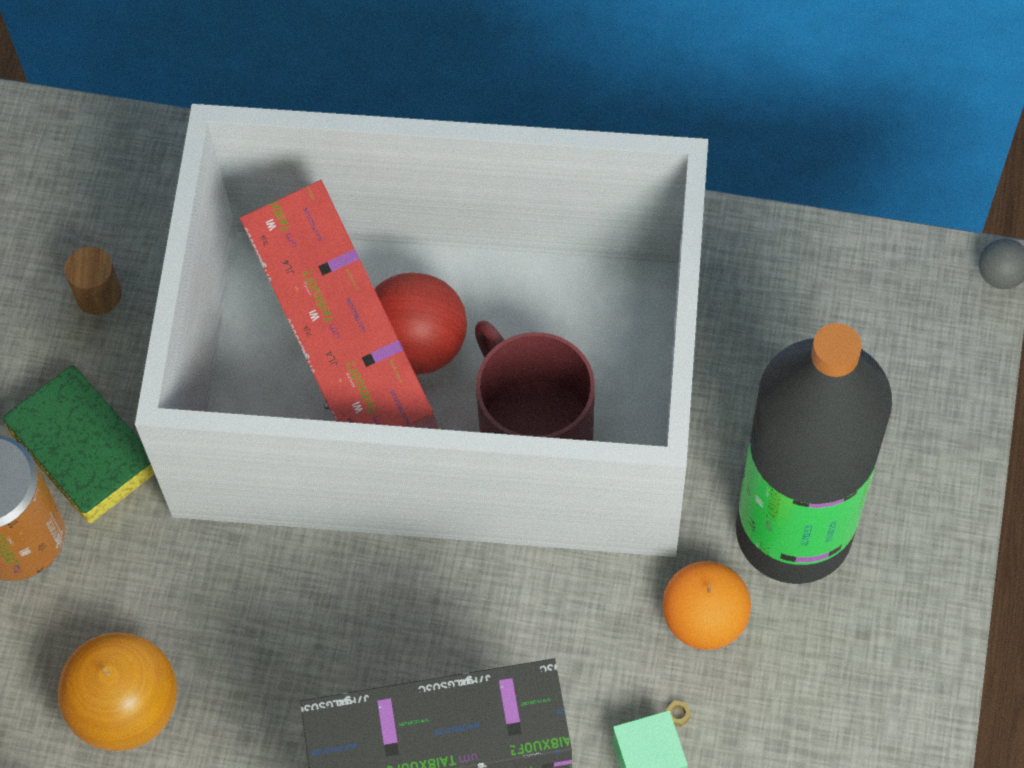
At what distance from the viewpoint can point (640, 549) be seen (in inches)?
68.36

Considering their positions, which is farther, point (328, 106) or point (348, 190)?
point (328, 106)

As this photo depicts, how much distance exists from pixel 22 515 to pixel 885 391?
61.2 centimetres

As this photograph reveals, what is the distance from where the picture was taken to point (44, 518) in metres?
1.697

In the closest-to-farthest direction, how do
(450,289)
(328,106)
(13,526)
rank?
1. (13,526)
2. (450,289)
3. (328,106)

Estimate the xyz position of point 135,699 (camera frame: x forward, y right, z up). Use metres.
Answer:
(1.631, -0.263, -0.220)

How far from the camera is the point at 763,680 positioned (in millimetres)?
1701

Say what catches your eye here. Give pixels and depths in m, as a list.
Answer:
- cylinder (93,280): 1.804 m
- ball (1002,263): 1.801 m

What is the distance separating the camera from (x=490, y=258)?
185.2 centimetres

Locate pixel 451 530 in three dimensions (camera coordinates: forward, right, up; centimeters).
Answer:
(173.7, -4.5, -10.9)

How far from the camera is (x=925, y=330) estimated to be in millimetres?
1820

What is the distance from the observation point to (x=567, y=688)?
170.2 centimetres

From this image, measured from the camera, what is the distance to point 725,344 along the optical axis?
1.818m

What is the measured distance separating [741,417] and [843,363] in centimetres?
33.1

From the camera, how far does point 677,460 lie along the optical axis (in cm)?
159.2

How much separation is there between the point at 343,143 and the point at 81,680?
1.422 feet

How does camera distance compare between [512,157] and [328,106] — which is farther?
[328,106]

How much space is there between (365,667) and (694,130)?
874 mm
